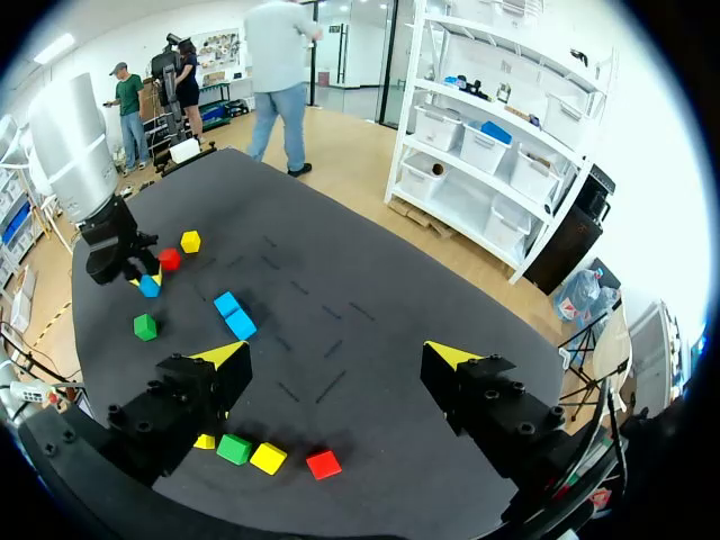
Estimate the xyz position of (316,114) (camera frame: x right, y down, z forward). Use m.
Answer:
(-0.453, -2.327, 3.193)

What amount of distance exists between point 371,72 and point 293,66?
2313mm

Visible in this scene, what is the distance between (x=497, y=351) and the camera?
315 millimetres

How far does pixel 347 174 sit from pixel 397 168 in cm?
58.0

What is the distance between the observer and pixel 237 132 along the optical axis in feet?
8.33

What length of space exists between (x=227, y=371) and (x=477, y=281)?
150.1 cm

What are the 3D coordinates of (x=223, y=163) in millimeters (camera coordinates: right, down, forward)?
(-389, -315, 640)

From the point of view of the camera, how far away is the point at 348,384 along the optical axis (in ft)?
0.93

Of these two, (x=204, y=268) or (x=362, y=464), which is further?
(x=204, y=268)

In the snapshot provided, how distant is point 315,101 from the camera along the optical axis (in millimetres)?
3444

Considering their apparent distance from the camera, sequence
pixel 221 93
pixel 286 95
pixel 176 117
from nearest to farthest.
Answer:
pixel 286 95 < pixel 176 117 < pixel 221 93

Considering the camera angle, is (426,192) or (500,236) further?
(426,192)

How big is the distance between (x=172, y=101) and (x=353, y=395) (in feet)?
8.84

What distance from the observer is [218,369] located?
0.250ft

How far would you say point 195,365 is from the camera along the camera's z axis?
7.1 centimetres

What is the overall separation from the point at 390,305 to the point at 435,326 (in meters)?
0.08

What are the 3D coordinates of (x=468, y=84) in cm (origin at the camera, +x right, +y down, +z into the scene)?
(75.4, -109.1, 100.7)

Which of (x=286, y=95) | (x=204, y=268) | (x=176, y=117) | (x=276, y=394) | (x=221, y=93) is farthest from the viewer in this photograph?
(x=221, y=93)

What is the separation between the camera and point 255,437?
0.22 m

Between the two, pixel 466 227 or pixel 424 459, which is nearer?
pixel 424 459

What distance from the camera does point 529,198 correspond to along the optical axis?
3.289ft

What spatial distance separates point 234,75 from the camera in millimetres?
2572

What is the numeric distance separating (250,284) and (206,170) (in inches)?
19.12
